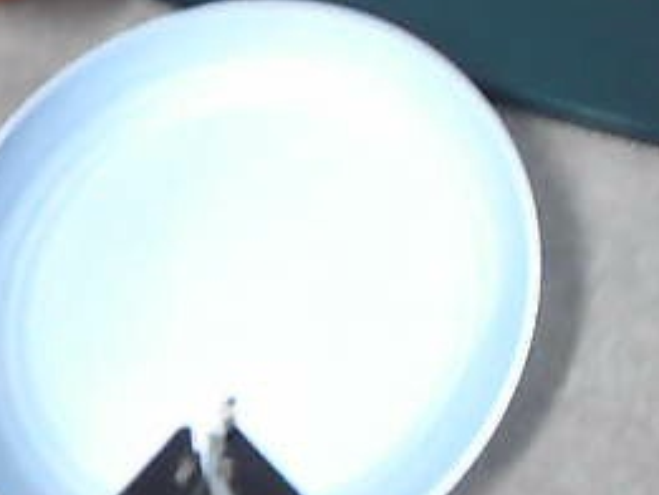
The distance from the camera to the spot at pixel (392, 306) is 36 centimetres.
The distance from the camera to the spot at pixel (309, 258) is 38 centimetres.
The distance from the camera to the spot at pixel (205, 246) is 39 centimetres.
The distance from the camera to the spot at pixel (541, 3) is 39 centimetres.
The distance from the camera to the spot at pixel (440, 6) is 40 centimetres.
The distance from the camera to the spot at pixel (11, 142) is 39 centimetres.
